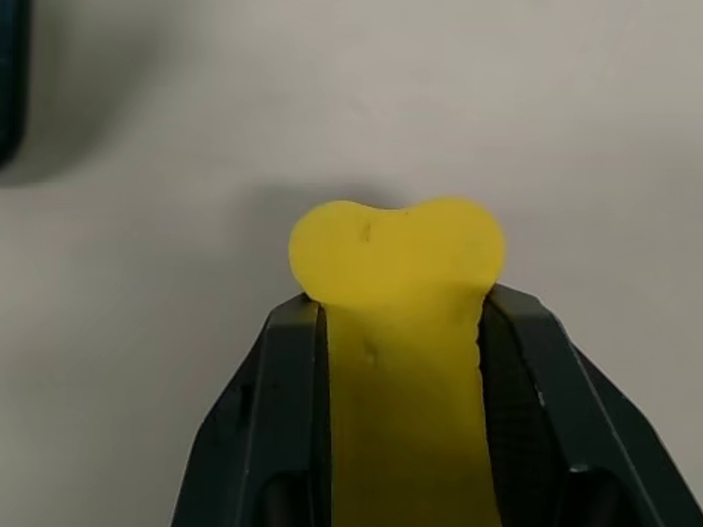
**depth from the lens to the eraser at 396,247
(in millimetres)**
I'd estimate 92 mm.

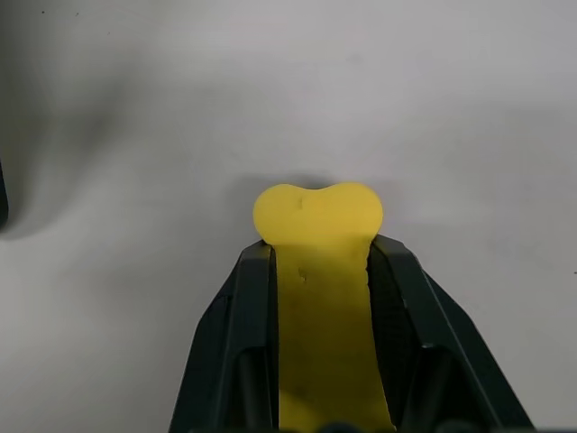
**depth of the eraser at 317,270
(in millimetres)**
I'd estimate 88 mm.

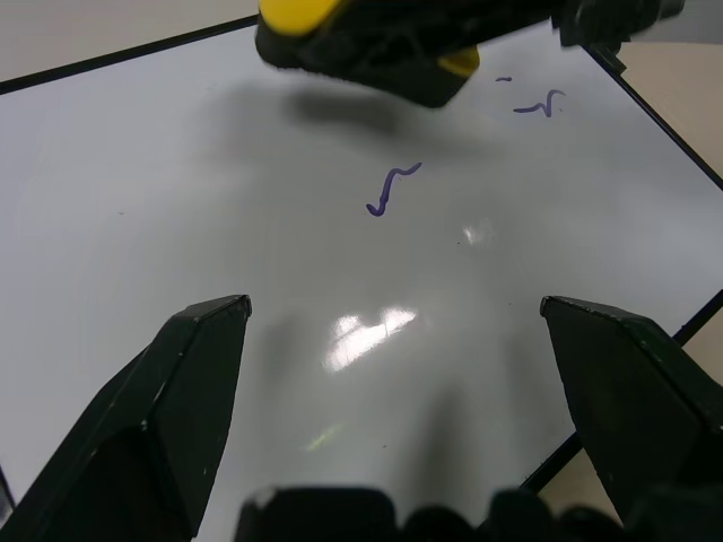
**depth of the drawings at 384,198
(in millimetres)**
I'd estimate 171 mm.

